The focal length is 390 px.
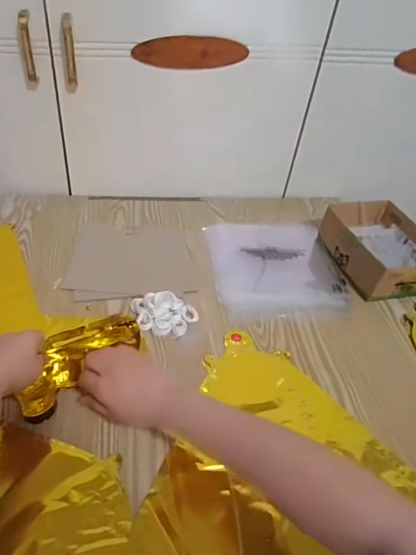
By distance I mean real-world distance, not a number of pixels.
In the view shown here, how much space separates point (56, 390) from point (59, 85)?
51.1cm

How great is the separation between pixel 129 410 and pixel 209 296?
0.256 metres

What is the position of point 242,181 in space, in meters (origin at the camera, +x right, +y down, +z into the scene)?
(0.071, -0.209, 0.867)

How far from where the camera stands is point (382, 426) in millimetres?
501

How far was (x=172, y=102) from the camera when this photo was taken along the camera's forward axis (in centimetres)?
76.4

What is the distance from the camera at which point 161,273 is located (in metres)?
0.645

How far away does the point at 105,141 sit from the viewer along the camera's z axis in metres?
0.765

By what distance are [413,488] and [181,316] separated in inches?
12.99

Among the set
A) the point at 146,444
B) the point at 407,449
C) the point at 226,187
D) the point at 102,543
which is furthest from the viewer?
the point at 226,187

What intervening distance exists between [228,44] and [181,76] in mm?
121

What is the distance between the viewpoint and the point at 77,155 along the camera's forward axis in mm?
746

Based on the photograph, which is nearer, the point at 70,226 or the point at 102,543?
the point at 102,543

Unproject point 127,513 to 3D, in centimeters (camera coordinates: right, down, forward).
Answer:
(-8.0, 23.1, 38.0)

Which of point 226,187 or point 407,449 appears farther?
point 226,187

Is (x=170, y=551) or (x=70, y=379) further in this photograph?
(x=70, y=379)

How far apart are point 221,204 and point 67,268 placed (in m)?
0.348

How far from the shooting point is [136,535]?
368mm

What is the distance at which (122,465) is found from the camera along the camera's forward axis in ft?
1.359

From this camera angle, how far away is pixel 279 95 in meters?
0.754

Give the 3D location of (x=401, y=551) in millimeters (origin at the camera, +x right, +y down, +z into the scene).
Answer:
(119, 171, 263)

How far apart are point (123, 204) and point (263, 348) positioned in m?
0.408

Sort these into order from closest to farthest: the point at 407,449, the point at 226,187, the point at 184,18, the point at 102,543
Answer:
the point at 102,543 → the point at 407,449 → the point at 184,18 → the point at 226,187

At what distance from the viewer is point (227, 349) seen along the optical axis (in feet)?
1.800
